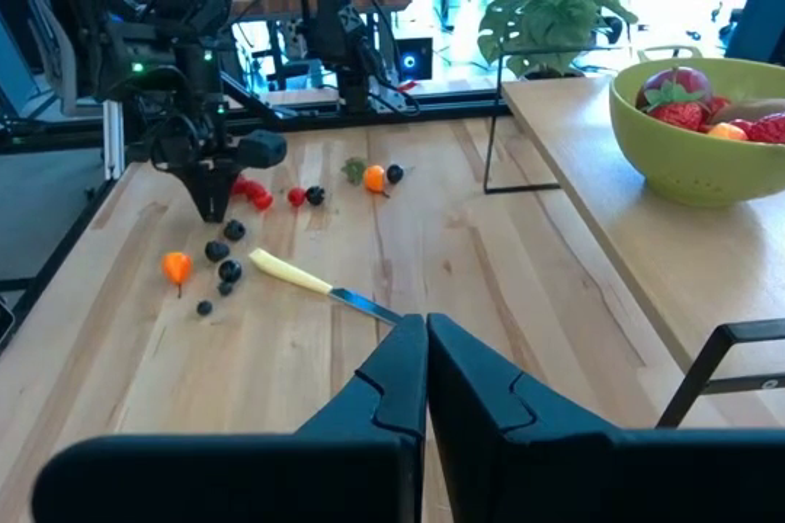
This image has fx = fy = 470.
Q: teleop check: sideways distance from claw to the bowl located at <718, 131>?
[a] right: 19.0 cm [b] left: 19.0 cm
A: [a]
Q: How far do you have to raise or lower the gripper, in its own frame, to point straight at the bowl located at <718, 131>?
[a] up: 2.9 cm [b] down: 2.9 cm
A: [a]
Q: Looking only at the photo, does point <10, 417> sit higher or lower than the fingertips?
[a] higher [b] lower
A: [b]
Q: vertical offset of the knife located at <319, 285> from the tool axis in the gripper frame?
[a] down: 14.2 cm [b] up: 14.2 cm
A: [a]
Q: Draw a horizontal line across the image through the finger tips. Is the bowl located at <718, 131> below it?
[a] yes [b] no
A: [b]
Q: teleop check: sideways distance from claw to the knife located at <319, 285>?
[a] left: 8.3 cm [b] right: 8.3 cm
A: [a]
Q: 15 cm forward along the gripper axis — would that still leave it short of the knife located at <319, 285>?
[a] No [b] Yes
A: [b]
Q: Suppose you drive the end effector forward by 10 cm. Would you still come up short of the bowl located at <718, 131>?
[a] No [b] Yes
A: [b]
